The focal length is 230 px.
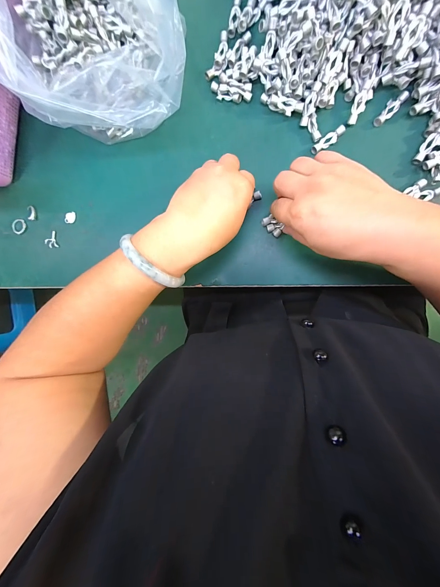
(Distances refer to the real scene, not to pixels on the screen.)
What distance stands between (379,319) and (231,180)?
228mm

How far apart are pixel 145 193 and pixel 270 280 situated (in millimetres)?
195

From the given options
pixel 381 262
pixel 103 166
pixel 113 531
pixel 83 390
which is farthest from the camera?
pixel 103 166

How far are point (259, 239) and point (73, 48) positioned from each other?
10.44 inches

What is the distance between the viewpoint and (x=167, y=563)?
11.1cm

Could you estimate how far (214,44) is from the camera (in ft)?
0.844

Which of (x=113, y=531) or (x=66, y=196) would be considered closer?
(x=113, y=531)

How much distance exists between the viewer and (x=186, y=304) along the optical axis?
1.534 feet

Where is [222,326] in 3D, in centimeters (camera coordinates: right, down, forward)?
(0.4, 4.3, 30.6)

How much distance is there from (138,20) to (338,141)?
0.242 meters

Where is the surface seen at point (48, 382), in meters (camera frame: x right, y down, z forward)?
(-0.144, 0.074, 0.194)

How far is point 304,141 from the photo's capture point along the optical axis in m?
0.255

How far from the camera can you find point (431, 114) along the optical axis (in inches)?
9.02

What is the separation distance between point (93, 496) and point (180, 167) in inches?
12.18

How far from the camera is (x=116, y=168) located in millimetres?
292

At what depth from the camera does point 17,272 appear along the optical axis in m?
0.325

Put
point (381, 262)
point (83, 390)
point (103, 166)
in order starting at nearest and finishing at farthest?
point (381, 262) → point (83, 390) → point (103, 166)

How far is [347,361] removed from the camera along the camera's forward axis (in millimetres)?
164

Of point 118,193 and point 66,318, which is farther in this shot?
point 118,193

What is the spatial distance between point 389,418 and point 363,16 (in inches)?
13.22

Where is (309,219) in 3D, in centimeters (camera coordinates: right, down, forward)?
(7.4, -6.1, 18.6)

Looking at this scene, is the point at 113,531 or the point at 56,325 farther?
the point at 56,325

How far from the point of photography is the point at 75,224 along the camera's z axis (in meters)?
0.307
